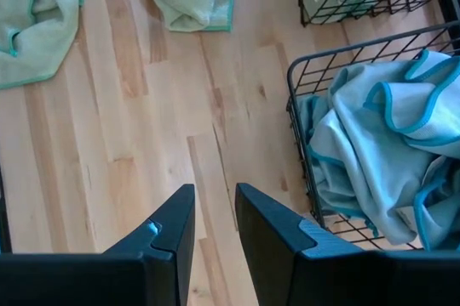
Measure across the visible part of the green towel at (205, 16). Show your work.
Actual size: about 10.8 cm
Endpoints: (163, 16), (231, 16)
Apparent size = 231 - 163 = 68 px
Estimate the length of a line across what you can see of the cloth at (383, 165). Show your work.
Actual size: about 18.7 cm
Endpoints: (383, 63), (383, 232)
Apparent size = 232 - 63 = 169 px
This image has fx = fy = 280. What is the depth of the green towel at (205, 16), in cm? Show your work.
Distance from the camera = focal length * actual size / apparent size = 280 * 10.8 / 68 = 44.5 cm
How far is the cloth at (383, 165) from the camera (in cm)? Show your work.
Distance from the camera = focal length * actual size / apparent size = 280 * 18.7 / 169 = 31.0 cm
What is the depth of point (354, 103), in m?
0.312
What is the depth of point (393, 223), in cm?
27.2
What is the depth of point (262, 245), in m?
0.079
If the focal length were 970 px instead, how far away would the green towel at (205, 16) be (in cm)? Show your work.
Distance from the camera = focal length * actual size / apparent size = 970 * 10.8 / 68 = 154.1 cm
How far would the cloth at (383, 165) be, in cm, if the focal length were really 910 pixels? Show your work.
Distance from the camera = focal length * actual size / apparent size = 910 * 18.7 / 169 = 100.7 cm
